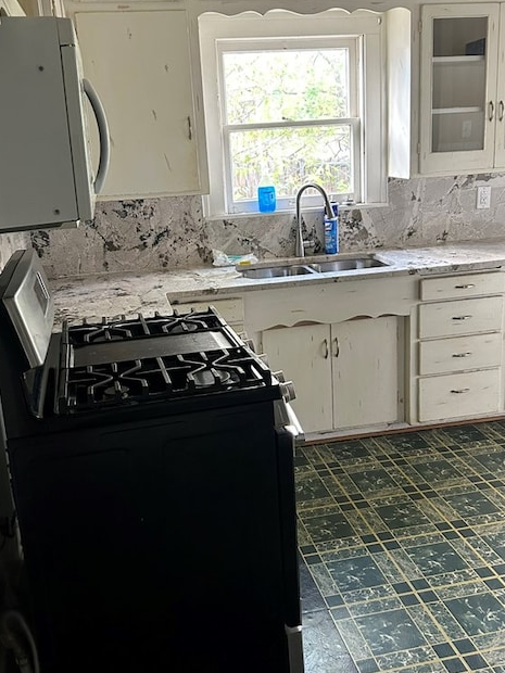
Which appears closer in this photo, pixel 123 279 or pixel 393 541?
pixel 393 541

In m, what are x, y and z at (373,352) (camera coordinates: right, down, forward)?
(0.60, 0.08, 3.43)

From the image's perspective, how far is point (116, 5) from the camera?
2.95m

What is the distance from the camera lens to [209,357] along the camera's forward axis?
6.11 ft

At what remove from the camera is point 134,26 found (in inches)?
118

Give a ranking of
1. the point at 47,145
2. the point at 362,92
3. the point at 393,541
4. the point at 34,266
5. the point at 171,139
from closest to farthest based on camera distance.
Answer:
1. the point at 47,145
2. the point at 34,266
3. the point at 393,541
4. the point at 171,139
5. the point at 362,92

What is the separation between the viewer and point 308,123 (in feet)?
12.1

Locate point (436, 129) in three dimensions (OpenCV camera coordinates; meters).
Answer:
(0.94, -1.06, 3.49)

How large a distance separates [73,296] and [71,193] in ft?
5.54

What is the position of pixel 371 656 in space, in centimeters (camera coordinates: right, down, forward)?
(35, 95, 209)

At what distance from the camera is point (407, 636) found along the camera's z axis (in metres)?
2.17

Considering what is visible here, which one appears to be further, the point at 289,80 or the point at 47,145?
the point at 289,80

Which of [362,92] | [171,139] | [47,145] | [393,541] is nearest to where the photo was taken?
[47,145]

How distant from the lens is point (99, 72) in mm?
3012

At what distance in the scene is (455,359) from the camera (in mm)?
3479

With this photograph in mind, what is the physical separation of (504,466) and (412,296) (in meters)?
0.89

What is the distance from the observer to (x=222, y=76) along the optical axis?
140 inches

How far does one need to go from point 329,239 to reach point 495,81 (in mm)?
1141

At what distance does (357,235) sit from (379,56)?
96 cm

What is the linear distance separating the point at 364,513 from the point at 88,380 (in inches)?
61.6

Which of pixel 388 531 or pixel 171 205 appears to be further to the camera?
pixel 171 205

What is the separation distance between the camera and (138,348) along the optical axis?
196 centimetres

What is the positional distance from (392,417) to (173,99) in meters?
1.89
